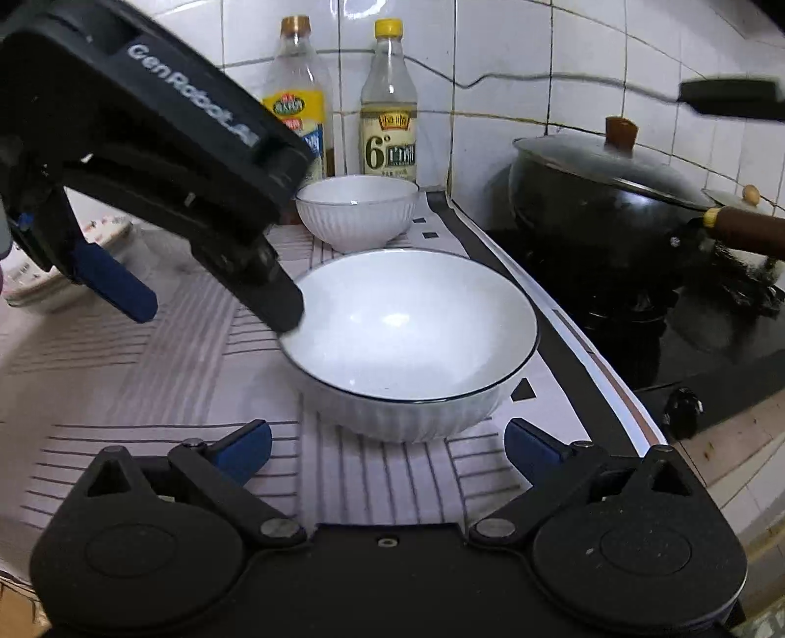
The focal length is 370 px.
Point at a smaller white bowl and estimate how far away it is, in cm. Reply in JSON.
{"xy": [355, 213], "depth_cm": 27.8}
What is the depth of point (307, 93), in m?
0.309
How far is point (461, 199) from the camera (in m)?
0.476
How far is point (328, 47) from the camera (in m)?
0.335
